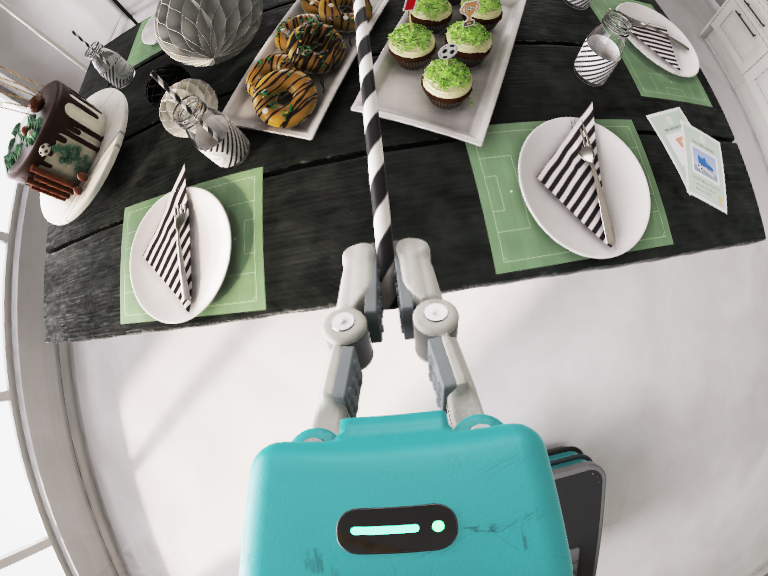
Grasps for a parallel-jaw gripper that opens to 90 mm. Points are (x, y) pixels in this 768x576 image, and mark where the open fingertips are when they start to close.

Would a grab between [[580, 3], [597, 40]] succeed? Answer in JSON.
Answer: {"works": false, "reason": "slips"}

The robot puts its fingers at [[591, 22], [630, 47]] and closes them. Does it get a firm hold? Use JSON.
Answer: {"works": true}

